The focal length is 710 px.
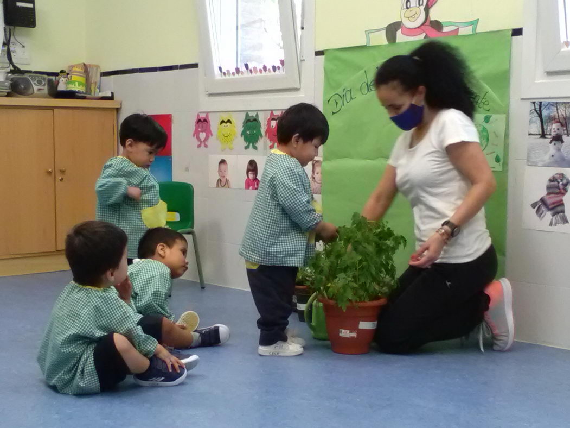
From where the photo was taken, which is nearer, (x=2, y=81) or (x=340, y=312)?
(x=340, y=312)

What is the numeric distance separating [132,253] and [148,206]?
245 mm

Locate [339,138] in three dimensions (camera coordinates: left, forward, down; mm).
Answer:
(-273, 3594, -381)

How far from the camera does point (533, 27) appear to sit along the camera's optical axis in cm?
290

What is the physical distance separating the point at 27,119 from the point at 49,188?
459 millimetres

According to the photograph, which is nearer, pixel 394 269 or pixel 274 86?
pixel 394 269

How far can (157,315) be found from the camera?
2639mm

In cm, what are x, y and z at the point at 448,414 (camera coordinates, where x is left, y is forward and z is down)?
(-50, 217, 61)

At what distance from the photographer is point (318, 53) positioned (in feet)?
12.1

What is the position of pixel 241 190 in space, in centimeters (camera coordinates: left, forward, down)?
(25, 416, -13)

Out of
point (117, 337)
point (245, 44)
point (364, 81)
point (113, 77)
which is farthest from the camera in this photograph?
point (113, 77)

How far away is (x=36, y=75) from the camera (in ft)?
15.7

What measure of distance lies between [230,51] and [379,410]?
2.66 metres

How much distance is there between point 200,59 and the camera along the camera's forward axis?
4.32 meters

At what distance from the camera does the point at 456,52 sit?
2852 millimetres

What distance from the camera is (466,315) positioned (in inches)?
112

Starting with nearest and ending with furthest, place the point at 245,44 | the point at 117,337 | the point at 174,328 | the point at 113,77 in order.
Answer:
the point at 117,337 → the point at 174,328 → the point at 245,44 → the point at 113,77

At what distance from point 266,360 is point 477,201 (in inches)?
39.2

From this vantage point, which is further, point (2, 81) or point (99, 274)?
point (2, 81)

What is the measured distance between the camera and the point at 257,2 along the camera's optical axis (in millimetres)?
4051

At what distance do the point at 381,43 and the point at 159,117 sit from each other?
1.79m

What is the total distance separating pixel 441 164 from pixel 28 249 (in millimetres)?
2920

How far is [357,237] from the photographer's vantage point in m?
2.75
